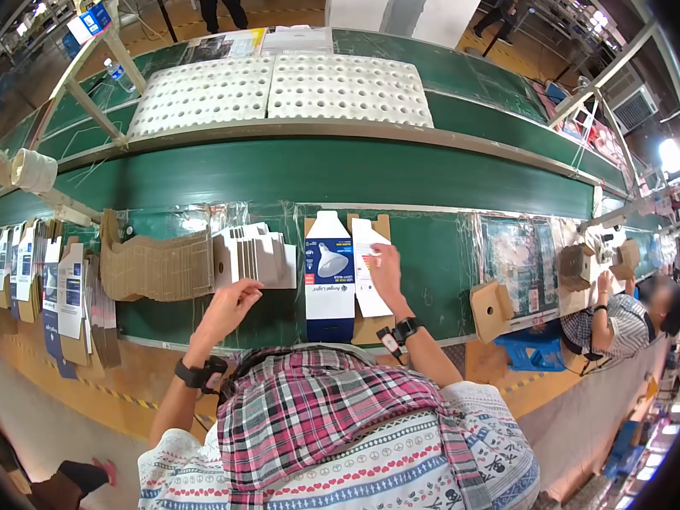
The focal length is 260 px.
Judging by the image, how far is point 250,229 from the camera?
625mm

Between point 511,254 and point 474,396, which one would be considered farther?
point 511,254

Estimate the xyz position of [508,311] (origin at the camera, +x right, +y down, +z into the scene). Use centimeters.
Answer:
(55.1, 18.7, 71.0)

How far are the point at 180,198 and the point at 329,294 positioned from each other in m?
0.512

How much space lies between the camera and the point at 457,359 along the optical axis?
4.632 ft

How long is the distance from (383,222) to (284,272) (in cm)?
30.1

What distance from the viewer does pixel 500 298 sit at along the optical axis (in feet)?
2.310

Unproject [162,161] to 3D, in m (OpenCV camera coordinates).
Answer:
(-0.551, -0.290, 0.643)

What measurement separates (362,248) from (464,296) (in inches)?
13.95

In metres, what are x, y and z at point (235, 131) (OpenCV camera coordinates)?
(-0.304, -0.359, 0.660)

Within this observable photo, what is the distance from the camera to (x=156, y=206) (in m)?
0.642

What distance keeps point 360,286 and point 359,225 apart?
6.27 inches

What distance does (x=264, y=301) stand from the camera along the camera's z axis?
65.2 cm

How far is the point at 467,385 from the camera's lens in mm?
339

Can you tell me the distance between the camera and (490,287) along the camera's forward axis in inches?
27.66

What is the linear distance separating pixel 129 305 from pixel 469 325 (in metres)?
1.033

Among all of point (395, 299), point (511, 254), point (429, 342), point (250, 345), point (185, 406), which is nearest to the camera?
point (185, 406)

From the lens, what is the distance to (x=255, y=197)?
690mm

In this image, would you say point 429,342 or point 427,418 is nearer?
point 427,418

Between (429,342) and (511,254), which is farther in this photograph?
(511,254)

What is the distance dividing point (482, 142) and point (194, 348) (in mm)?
987

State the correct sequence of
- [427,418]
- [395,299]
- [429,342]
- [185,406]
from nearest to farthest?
[427,418]
[185,406]
[429,342]
[395,299]

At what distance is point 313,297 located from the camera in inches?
24.84
